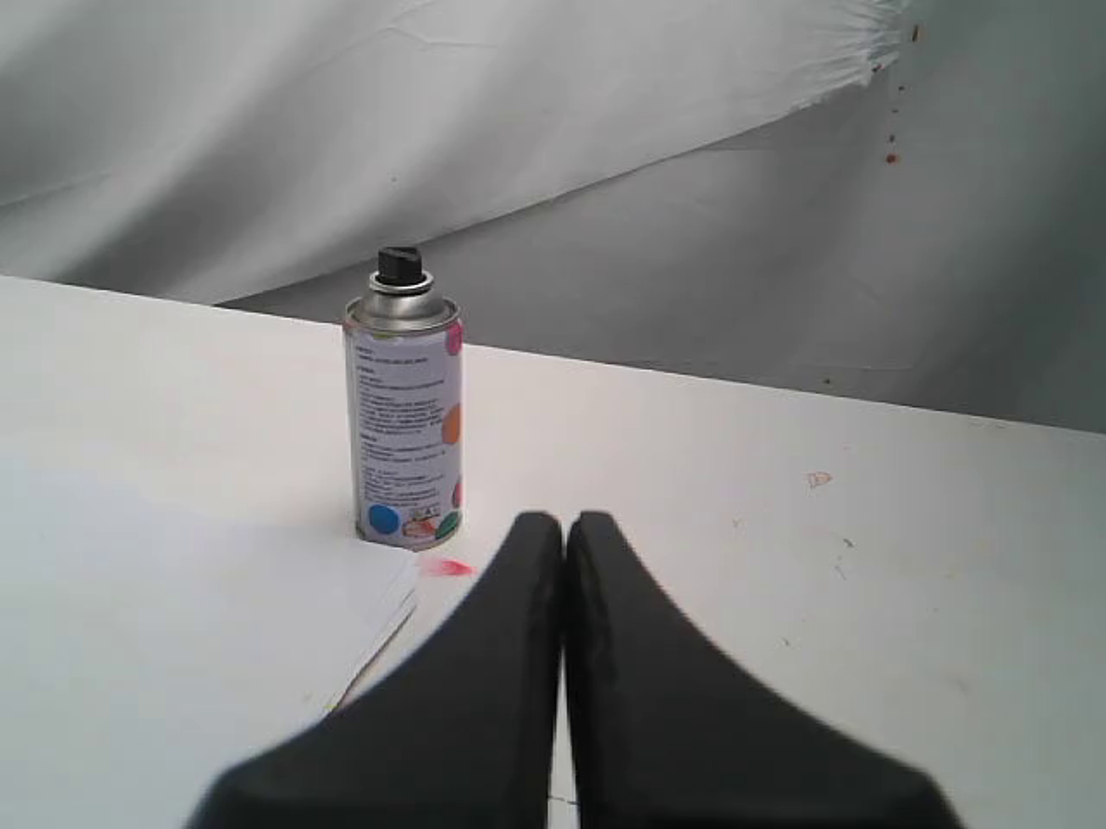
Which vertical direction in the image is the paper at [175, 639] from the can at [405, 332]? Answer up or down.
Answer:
Down.
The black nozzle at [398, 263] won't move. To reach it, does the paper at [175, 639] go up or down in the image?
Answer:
Up.
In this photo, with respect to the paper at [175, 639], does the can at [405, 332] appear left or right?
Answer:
Right.
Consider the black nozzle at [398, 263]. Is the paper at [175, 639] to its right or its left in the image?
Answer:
Left.
